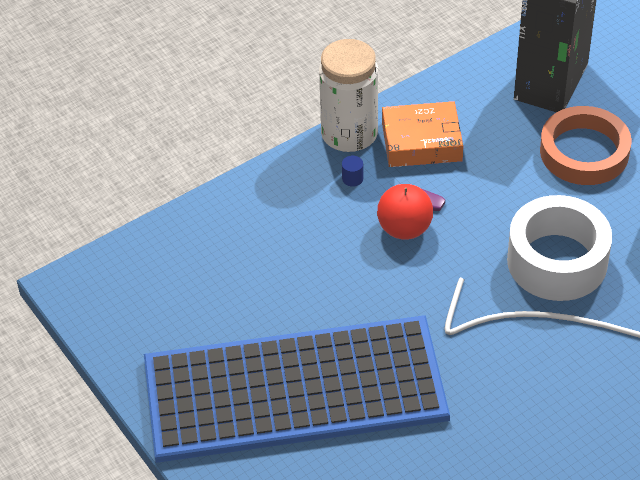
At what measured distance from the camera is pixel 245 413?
5.737 ft

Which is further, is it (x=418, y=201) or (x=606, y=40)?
(x=606, y=40)

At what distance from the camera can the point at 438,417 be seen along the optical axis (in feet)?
5.73

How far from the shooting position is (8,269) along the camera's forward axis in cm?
291.2

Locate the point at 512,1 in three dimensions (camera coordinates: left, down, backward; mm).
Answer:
(-370, -459, -3311)

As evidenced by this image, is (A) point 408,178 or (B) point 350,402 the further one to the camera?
(A) point 408,178

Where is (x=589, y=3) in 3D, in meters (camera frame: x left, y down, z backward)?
(-0.308, -0.271, -1.970)

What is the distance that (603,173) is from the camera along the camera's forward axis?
194.7cm

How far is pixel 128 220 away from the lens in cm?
297.6

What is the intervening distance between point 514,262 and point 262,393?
31.3 cm

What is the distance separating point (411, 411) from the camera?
5.735ft

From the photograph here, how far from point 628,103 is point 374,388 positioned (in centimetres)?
52.0

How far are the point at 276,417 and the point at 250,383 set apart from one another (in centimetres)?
5.1

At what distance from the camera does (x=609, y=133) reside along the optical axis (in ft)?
6.56

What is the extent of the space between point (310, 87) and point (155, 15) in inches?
14.20

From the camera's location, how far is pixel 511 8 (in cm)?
329.8
